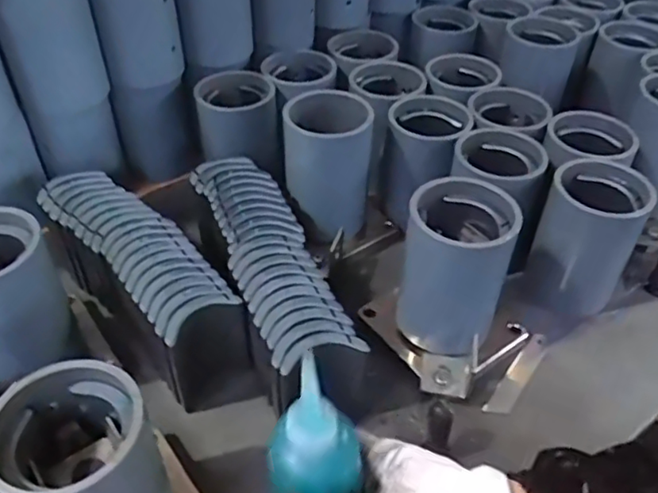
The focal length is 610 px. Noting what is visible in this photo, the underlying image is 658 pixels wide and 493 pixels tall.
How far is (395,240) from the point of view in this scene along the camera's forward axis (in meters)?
0.626

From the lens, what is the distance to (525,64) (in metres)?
0.698

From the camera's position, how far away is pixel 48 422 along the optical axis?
0.357m

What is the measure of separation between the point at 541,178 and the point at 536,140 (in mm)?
40

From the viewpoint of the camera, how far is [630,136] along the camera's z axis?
0.577 metres

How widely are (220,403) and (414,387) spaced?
0.157m

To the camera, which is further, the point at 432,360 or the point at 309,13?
the point at 309,13

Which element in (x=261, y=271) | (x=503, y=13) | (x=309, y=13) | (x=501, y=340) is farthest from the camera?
(x=503, y=13)

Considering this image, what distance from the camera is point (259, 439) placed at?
0.468 metres

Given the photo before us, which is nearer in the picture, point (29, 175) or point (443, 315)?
point (443, 315)

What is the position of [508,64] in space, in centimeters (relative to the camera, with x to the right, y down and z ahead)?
(20.9, -21.2, 71.2)

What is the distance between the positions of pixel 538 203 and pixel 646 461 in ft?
0.831

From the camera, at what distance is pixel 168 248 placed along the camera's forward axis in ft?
1.623

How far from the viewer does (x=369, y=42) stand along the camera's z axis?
0.706m

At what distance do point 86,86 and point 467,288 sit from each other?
1.323ft

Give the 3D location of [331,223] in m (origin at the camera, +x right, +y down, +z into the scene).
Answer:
(0.002, -0.023, 0.589)

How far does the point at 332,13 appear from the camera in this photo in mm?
688

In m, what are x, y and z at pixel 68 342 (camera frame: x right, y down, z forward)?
(-0.208, 0.077, 0.488)

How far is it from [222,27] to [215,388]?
1.192 feet

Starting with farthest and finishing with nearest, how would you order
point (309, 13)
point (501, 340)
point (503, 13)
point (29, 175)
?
1. point (503, 13)
2. point (309, 13)
3. point (29, 175)
4. point (501, 340)

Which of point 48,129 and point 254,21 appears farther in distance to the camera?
point 254,21

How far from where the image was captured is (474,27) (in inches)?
29.75

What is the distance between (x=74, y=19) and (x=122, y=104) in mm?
98
